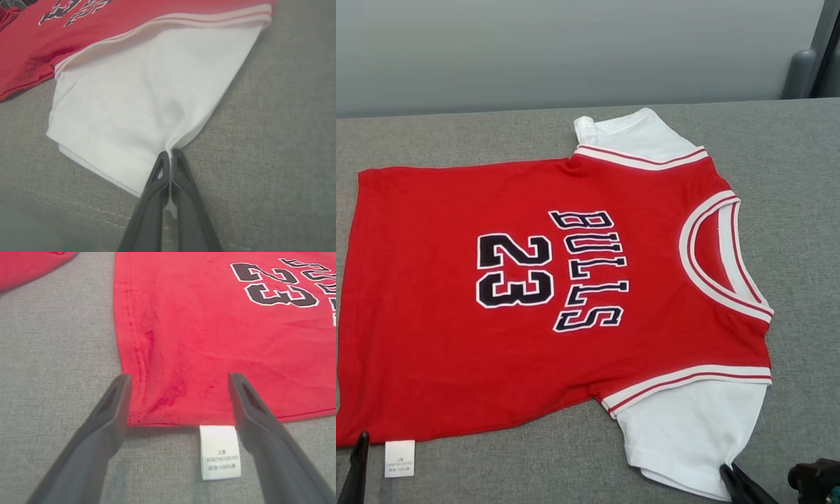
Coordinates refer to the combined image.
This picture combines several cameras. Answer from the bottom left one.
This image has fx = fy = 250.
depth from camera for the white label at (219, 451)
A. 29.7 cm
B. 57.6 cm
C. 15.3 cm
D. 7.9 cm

C.

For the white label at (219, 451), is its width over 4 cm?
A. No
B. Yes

A.

